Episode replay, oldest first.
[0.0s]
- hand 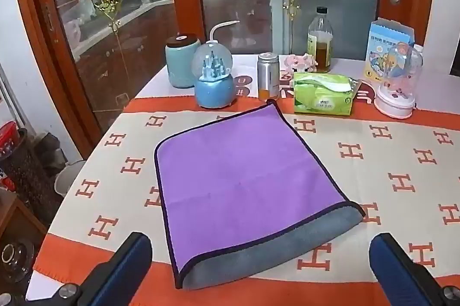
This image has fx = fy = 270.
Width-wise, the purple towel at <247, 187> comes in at 29.2 cm.
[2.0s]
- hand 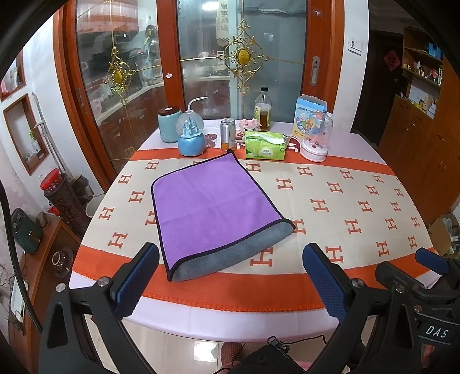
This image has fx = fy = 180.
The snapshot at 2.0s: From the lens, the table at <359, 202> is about 44.6 cm away.
